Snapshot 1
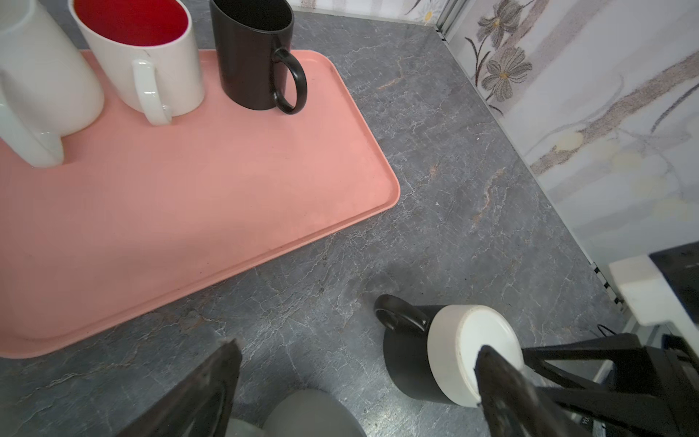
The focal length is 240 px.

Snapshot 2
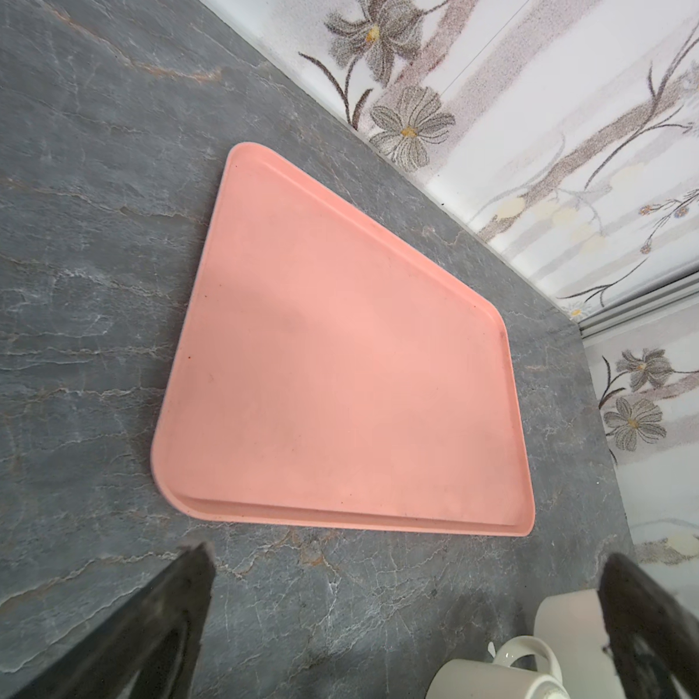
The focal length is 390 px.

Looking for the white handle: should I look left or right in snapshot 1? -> Left.
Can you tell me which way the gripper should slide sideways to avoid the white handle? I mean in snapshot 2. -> Left.
